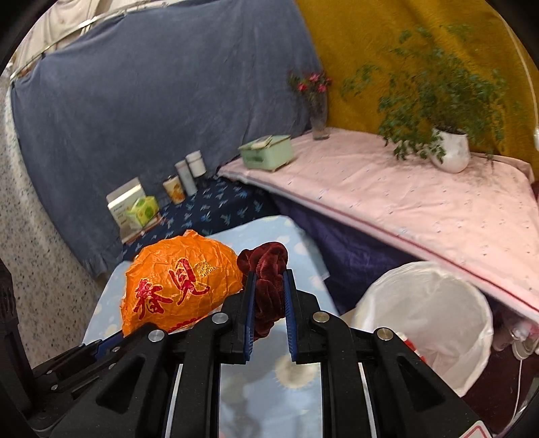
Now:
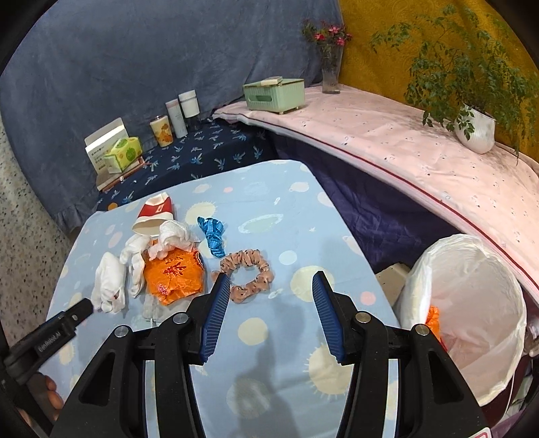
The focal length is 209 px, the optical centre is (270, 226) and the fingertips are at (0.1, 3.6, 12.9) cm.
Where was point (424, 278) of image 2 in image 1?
[368, 305]
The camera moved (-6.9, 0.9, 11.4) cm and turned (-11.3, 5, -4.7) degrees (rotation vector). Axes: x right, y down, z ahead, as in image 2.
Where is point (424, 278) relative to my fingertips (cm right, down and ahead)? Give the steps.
Same point in image 1: (368, 305)
Lens distortion: too large to triangulate
Depth ≈ 19.6 cm
Right of the camera ≈ 18.5 cm
Down from the camera ≈ 6.2 cm
From the fingertips = (right, down, depth) - fingertips = (18.5, 6.2, 19.6) - (0.1, 3.6, 12.9) = (18.4, 2.6, 6.7) cm
Between the fingers? no
